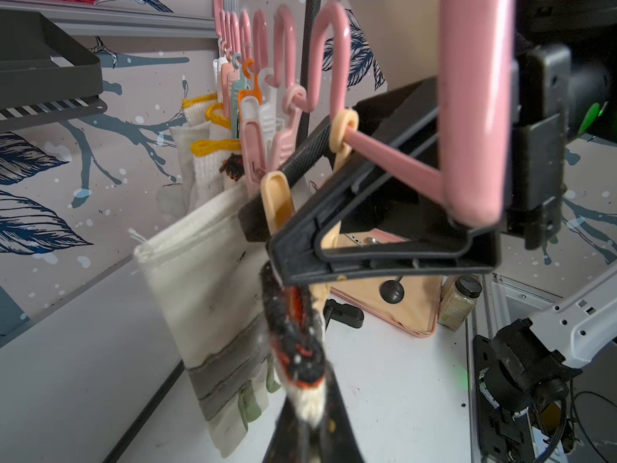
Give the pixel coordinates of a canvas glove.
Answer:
(200,288)

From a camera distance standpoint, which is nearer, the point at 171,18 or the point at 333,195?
the point at 333,195

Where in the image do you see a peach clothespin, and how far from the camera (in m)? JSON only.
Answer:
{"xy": [278, 201], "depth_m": 0.110}

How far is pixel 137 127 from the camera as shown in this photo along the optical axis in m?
0.572

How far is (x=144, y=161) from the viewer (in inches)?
24.05

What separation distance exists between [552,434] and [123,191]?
35.10 inches

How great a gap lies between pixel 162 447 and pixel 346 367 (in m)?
0.281

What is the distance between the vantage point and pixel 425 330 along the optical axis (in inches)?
20.48

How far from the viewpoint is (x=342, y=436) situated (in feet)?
0.214

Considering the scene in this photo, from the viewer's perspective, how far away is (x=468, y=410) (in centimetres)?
42.4

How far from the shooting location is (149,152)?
0.615 metres

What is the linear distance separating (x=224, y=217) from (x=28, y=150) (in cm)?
51.1

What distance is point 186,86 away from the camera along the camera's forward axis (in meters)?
0.643

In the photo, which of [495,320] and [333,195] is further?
[495,320]

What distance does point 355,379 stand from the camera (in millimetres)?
440

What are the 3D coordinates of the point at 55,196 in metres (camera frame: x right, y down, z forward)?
(-0.463, -0.060, 0.474)

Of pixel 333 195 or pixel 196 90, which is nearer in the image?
pixel 333 195

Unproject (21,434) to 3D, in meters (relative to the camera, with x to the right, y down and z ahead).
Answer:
(-0.371, 0.246, 0.340)

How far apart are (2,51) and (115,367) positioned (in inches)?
16.89
